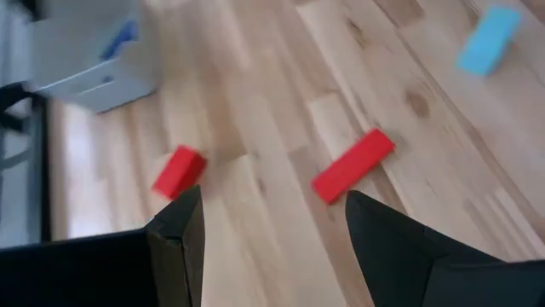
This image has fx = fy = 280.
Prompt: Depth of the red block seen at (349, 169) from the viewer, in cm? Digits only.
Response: 27.7

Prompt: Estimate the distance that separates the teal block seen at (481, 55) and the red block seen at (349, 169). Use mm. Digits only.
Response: 174

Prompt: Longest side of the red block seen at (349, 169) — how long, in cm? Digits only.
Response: 9.0

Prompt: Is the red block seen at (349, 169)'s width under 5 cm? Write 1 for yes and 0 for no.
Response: 1

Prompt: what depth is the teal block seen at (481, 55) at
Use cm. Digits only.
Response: 27.2

